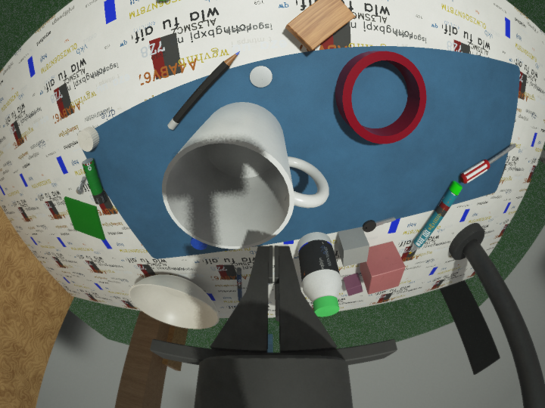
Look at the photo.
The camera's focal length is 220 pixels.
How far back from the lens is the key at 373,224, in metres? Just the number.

0.294

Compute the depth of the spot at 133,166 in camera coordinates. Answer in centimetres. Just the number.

23.6

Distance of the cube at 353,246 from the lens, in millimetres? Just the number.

277

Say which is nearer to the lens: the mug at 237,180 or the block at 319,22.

block

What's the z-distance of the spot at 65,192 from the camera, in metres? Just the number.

0.254

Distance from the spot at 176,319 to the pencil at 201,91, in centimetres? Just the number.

44.6

